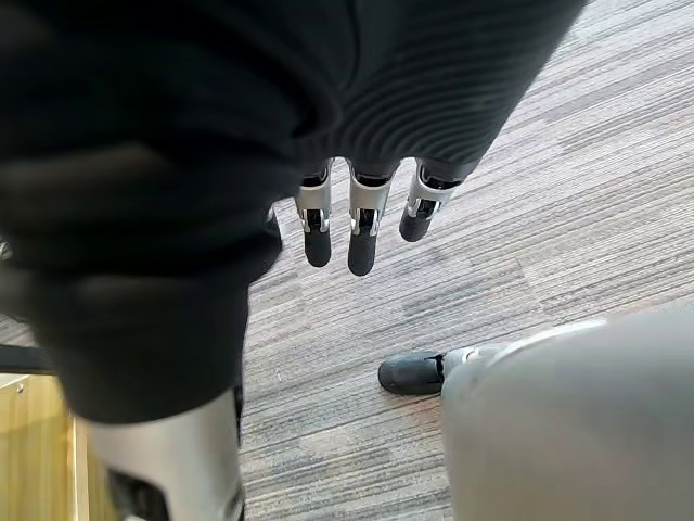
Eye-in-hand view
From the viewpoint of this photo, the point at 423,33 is 2 in away.
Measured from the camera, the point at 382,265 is 24 in away.
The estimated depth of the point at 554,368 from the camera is 6 in.
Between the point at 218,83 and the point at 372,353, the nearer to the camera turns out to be the point at 218,83.
